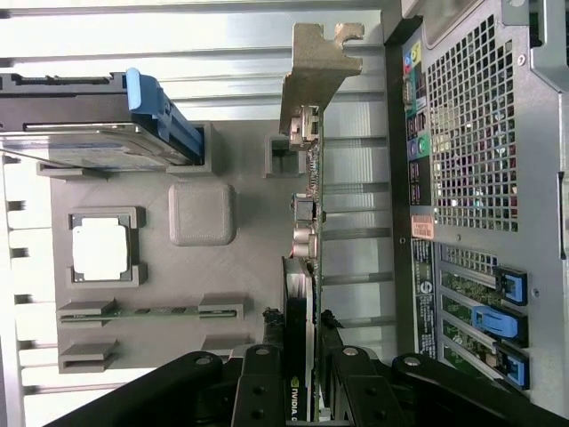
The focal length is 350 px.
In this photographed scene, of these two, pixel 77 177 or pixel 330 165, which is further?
pixel 330 165

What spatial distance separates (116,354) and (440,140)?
306mm

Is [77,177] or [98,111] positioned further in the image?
[77,177]

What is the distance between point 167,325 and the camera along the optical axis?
296mm

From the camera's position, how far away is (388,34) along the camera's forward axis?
28.0cm

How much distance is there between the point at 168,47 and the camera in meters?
0.298

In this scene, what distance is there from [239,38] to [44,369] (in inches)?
13.15

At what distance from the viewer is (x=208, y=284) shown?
29.9 cm

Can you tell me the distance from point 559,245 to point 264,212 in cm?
20.4

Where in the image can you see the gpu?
[305,213]

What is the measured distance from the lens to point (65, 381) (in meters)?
0.303

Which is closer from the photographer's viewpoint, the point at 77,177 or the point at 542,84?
the point at 542,84

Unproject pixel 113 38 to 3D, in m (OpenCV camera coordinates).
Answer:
(-0.146, -0.153, 0.296)

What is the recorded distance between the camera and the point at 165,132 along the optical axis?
175 millimetres

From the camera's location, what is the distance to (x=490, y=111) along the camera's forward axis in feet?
0.608

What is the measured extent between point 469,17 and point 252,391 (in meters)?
0.224

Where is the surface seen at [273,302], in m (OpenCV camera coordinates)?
(-0.009, 0.074, 0.303)

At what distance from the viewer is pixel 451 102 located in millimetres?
225
